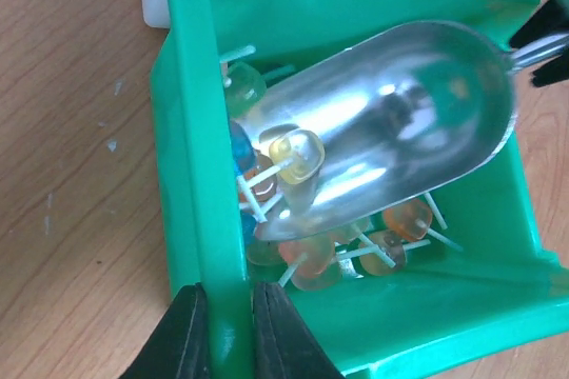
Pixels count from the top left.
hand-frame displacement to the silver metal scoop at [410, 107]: Right by 2.5 in; up by 1.1 in; forward by 2.7 in.
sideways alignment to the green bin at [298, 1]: Right by 0.8 in.
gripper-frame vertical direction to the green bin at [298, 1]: Up.
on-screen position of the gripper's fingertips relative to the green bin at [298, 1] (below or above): Below.
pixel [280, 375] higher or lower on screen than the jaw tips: Lower.
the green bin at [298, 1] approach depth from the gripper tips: 2.6 in.
